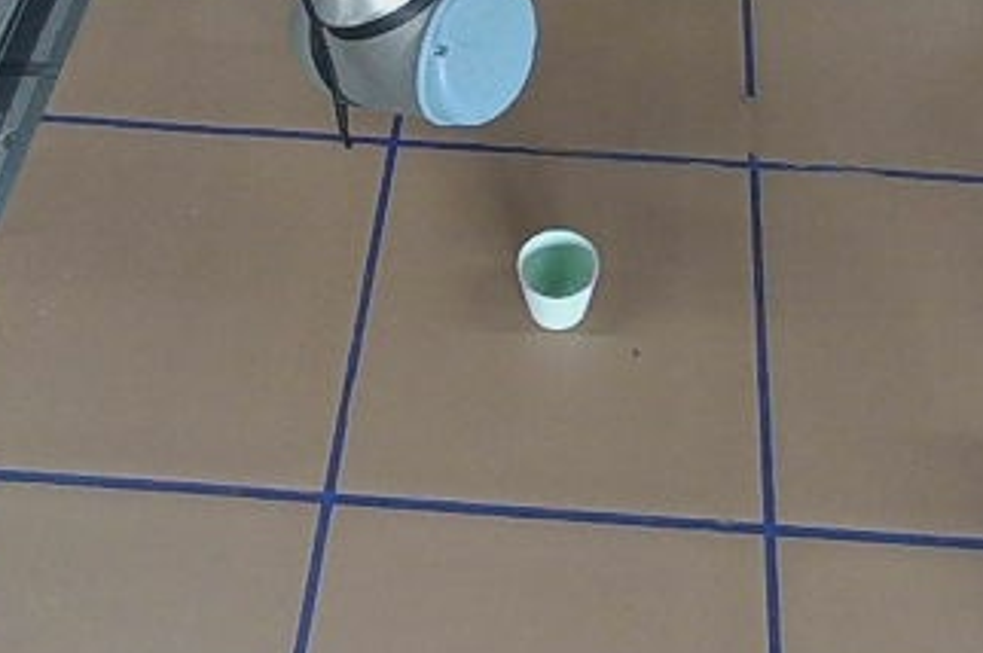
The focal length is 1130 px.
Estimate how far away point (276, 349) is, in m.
1.106
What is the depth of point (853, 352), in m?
1.107
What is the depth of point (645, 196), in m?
1.214
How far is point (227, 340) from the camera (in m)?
1.114
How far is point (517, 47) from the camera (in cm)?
84.4
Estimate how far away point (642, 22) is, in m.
1.351
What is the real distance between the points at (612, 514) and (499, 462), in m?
0.114
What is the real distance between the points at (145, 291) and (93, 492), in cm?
21.1
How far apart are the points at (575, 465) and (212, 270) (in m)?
0.425
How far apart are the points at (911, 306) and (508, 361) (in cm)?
40.9
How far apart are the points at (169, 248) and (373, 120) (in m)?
0.260
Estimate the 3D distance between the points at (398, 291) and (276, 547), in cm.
27.5
